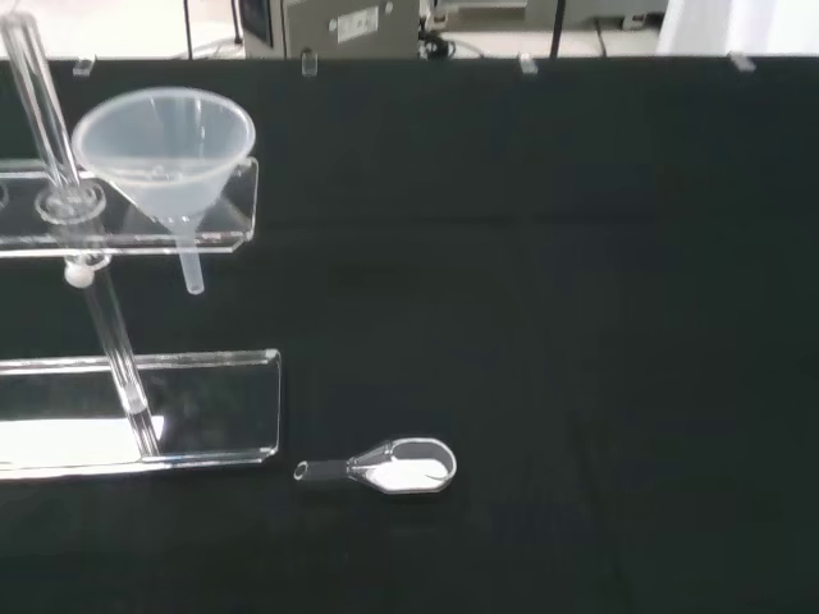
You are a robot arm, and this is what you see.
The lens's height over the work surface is 44cm.
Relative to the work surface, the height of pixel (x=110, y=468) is 0cm.
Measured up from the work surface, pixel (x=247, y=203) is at 19cm.
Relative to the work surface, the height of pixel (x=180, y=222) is 18cm.
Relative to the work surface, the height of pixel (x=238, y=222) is 18cm.
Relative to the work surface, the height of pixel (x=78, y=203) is 19cm.
